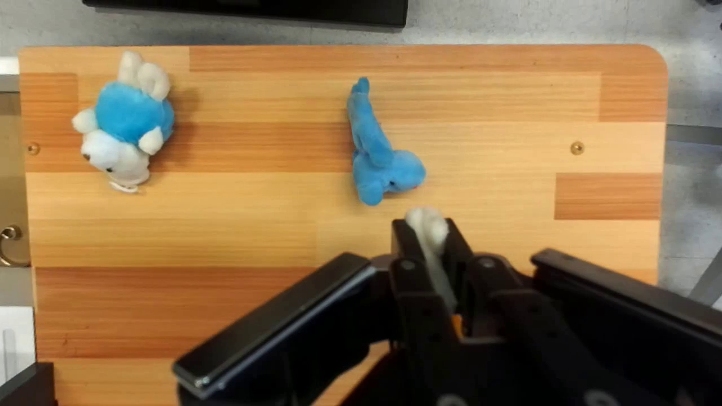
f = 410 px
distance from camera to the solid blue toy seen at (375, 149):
22 centimeters.
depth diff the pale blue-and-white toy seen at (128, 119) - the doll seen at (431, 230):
8 centimeters.
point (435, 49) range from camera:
26 centimeters.
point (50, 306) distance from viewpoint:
28 centimeters.
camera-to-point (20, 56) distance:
27 centimeters.
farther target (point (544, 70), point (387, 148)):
Point (544, 70).
